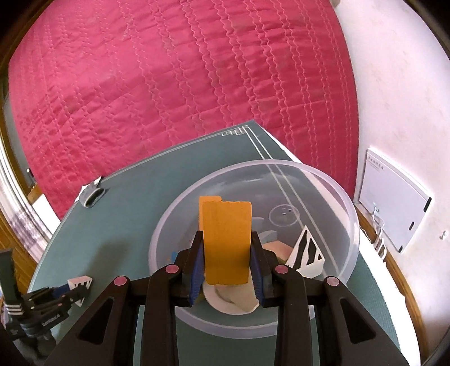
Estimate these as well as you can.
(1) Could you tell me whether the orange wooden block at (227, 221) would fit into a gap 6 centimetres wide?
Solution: yes
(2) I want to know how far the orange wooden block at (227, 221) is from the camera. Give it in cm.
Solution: 10.1
